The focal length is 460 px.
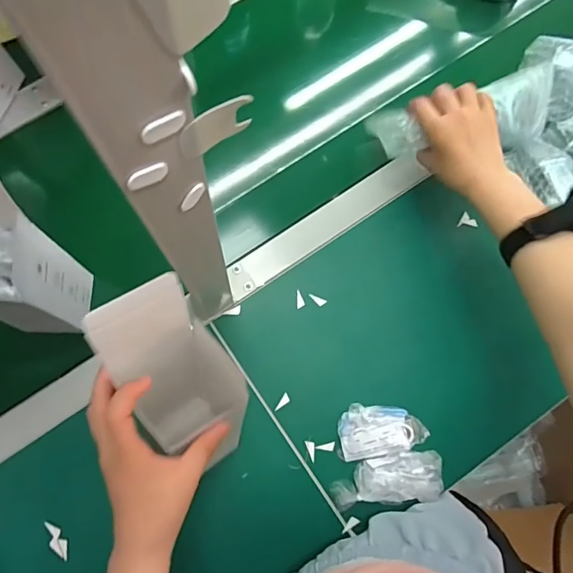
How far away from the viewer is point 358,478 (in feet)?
1.620

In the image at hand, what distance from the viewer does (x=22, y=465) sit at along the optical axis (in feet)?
1.566

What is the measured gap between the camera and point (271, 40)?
2.925 feet

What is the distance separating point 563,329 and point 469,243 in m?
0.216

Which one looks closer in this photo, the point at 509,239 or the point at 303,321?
the point at 509,239

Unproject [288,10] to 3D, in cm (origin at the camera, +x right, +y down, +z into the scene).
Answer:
(-0.1, -49.9, 83.8)

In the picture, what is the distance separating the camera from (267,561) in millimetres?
483

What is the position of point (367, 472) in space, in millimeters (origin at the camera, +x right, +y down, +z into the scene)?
(84, 199, 494)

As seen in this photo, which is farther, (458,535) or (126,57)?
(458,535)

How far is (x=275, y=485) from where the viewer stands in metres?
0.498

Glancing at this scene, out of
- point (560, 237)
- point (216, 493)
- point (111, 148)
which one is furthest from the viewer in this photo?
point (216, 493)

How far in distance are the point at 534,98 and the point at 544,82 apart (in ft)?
0.062

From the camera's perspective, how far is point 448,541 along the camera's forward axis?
0.421m

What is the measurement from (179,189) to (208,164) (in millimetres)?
1022

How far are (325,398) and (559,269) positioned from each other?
10.30 inches

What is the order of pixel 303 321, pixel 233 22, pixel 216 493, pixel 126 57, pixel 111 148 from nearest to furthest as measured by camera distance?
pixel 126 57
pixel 111 148
pixel 216 493
pixel 303 321
pixel 233 22

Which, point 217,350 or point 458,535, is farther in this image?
point 217,350

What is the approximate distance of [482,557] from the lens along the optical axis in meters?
0.411

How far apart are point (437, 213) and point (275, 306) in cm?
23.8

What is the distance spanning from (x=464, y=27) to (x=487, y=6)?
0.043m

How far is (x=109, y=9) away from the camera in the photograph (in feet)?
0.354

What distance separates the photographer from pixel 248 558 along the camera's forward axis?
480 millimetres

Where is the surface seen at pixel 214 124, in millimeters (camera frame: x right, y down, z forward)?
(-30, -65, 184)
